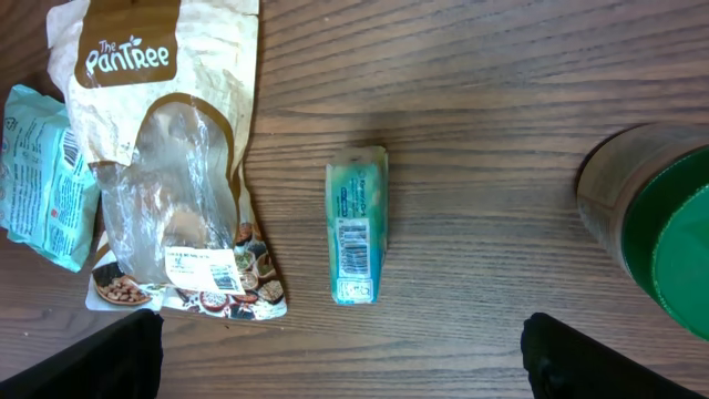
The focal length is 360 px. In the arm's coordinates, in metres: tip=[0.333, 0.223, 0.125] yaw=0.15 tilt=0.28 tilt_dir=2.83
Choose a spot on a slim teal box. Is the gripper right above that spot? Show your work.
Slim teal box: pixel (357, 231)
Where the gripper would land: (407, 192)
Gap right in the picture ≈ -0.017 m
Gap up in the picture ≈ -0.006 m
Picture right, in the arm's axes = (cos(yaw), sin(yaw)) = (cos(0.15), sin(0.15)) = (0.989, 0.149)
Picture up, in the arm's axes = (-sin(yaw), cos(yaw)) = (-0.149, 0.989)
Move = gap right * picture right + gap up * picture up = -0.017 * (0.989, 0.149) + (-0.006) * (-0.149, 0.989) = (-0.016, -0.008) m
New position = tip + move = (0.333, 0.223) + (-0.016, -0.008) = (0.317, 0.215) m
Distance to move = sqrt((-0.016)^2 + (-0.008)^2) = 0.018 m
Lined up (within 0.02 m)? 0.018 < 0.02, so yes
